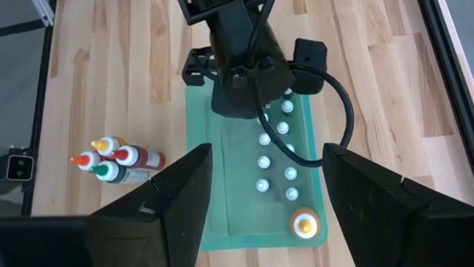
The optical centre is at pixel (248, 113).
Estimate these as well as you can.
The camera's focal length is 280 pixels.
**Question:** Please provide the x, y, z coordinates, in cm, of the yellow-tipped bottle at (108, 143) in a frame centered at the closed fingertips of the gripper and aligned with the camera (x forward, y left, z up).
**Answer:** (28.9, 20.9, -2.9)

